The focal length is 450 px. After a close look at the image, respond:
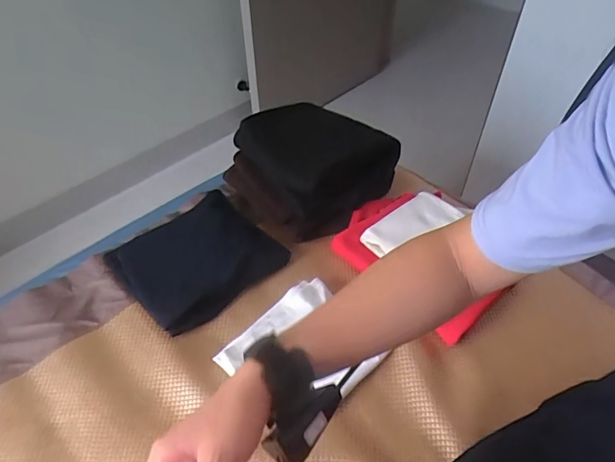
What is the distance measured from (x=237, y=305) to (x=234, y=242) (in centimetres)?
11.6

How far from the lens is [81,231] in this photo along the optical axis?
5.721 ft

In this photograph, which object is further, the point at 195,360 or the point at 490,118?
the point at 490,118

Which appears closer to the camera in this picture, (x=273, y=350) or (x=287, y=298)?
(x=273, y=350)

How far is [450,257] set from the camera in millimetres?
367

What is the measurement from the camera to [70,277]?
77.8cm

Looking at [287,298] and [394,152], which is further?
[394,152]

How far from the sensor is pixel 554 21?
128.1 centimetres

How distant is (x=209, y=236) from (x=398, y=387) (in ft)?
1.297

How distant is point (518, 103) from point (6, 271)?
1826 mm

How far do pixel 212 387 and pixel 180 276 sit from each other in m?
0.187

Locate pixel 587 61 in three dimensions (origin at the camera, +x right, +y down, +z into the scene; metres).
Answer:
(0.882, -0.532, 1.412)

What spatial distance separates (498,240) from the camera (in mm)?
323

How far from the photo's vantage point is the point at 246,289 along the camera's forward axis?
75.1 cm

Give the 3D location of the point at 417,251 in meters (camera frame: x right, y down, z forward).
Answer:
(0.092, 0.017, 0.377)

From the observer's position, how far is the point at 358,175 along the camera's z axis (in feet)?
2.649

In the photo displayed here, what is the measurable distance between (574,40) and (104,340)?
149.4cm

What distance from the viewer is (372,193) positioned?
84.3 cm

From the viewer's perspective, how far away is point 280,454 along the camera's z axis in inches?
13.17

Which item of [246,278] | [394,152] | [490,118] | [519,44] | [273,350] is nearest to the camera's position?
[273,350]

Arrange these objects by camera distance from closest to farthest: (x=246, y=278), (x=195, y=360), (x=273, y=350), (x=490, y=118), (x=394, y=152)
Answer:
(x=273, y=350)
(x=195, y=360)
(x=246, y=278)
(x=394, y=152)
(x=490, y=118)

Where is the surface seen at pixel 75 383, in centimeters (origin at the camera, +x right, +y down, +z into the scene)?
(-33.1, 21.8, 64.0)

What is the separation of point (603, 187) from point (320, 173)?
520mm
